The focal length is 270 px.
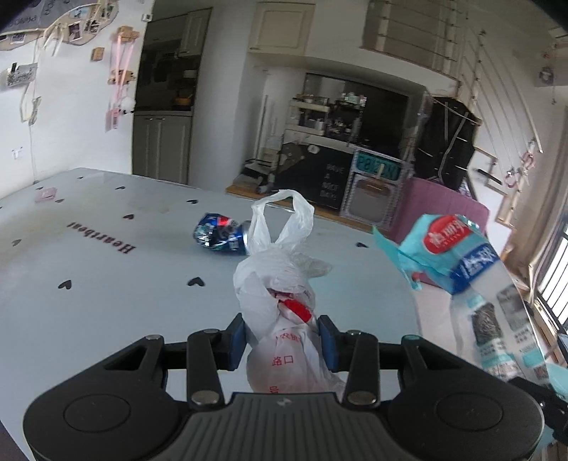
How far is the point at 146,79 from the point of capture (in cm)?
239.4

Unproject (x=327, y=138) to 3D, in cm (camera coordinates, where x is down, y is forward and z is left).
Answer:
(-94.9, 194.0, -34.2)

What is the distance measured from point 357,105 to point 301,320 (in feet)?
6.974

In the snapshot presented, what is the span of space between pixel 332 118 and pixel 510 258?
237.3cm

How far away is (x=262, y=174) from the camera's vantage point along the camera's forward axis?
2390 mm

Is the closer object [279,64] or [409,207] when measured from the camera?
[409,207]

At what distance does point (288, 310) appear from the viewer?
12.7cm

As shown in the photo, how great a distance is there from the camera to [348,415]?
5.6 cm

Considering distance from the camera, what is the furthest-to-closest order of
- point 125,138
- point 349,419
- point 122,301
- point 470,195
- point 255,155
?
point 255,155 → point 470,195 → point 125,138 → point 122,301 → point 349,419

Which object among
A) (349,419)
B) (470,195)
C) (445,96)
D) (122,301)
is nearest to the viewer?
(349,419)

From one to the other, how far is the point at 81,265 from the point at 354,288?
46.4cm

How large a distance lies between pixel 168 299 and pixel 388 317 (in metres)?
0.322

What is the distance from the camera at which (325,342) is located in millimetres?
117

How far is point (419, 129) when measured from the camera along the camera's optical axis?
62.69 inches

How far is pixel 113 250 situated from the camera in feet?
1.302

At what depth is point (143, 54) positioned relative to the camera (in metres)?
2.125

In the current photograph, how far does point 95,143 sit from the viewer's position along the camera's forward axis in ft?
2.907

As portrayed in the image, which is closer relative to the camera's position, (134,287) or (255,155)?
(134,287)

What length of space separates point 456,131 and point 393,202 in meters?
0.784

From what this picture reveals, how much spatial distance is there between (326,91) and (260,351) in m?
2.503

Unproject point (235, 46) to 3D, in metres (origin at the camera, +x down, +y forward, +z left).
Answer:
(-1.738, 1.635, 0.402)

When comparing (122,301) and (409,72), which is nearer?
(122,301)

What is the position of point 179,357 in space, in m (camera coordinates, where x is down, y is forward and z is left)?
(0.038, 0.091, 0.041)
